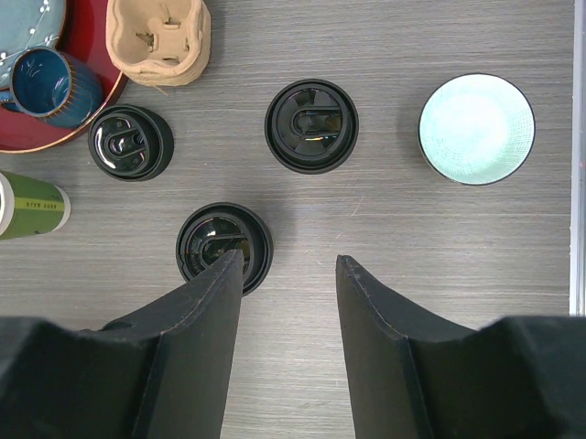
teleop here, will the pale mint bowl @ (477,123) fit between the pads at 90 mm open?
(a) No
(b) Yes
a
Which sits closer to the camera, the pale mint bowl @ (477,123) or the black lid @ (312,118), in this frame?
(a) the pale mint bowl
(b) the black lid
b
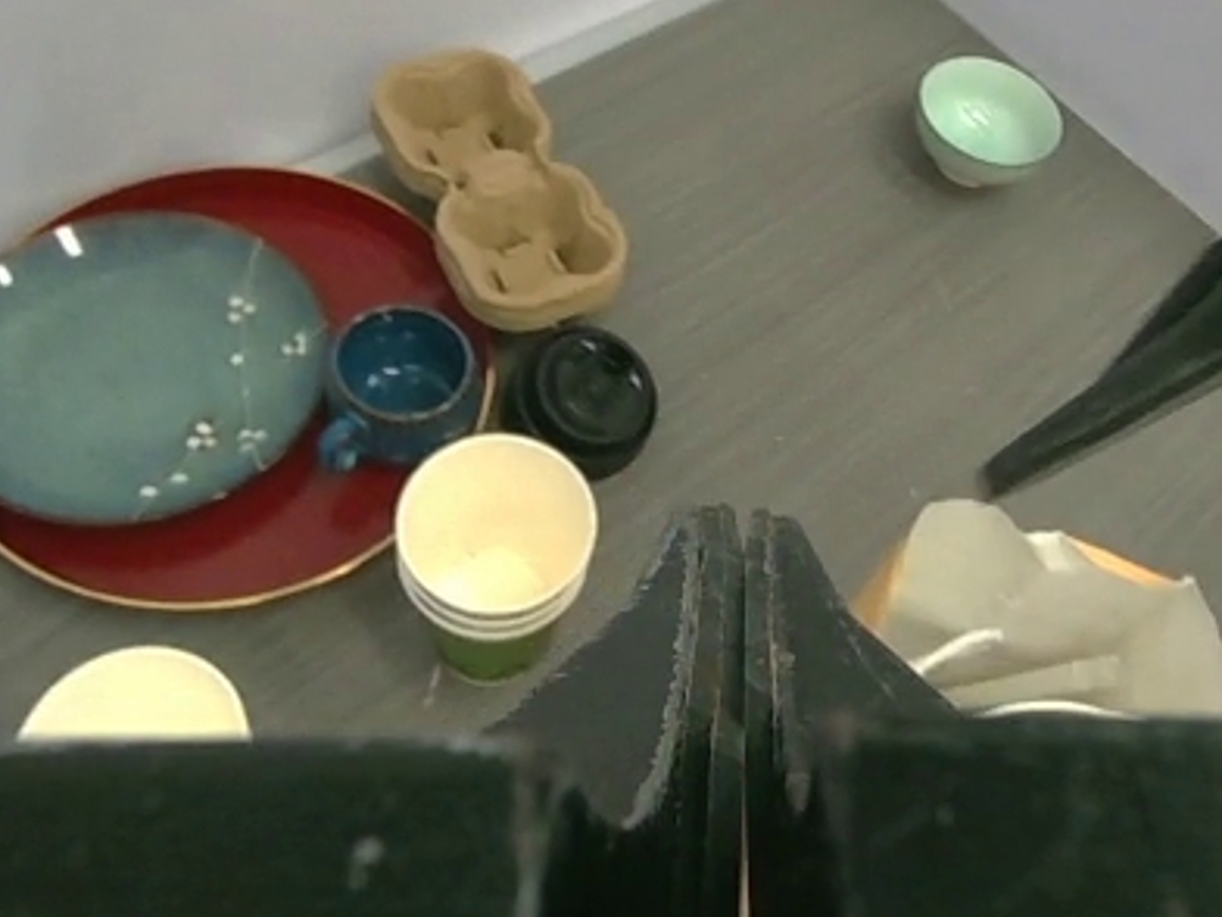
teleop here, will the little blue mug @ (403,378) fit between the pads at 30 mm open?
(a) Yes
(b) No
b
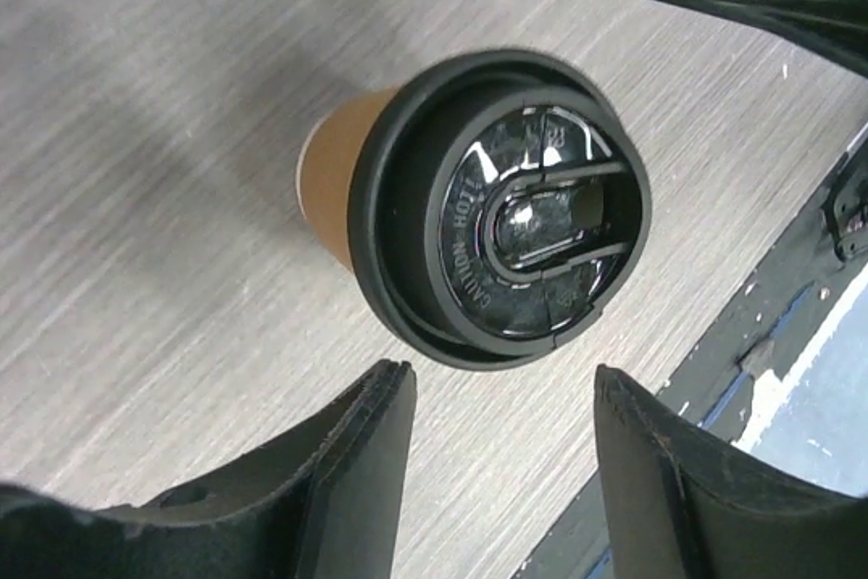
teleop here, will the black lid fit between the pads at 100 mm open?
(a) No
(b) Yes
b
